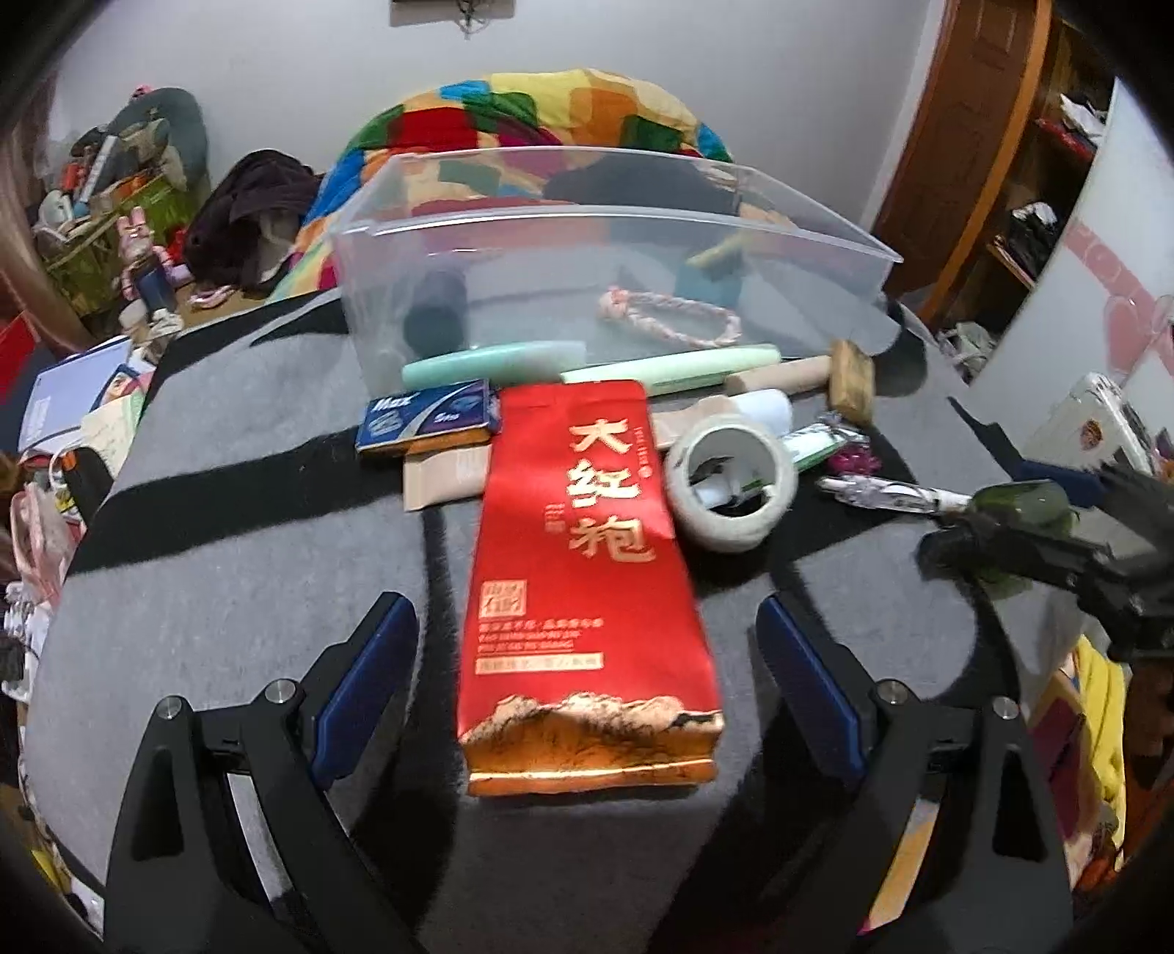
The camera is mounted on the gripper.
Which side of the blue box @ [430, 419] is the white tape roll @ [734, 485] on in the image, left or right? Right
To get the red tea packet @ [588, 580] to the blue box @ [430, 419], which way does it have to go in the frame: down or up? Up
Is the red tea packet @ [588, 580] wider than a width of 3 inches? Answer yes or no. No
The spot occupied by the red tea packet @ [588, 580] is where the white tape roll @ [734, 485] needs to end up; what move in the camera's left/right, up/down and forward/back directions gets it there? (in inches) Left 1.9 inches, down 0.9 inches, back 1.3 inches
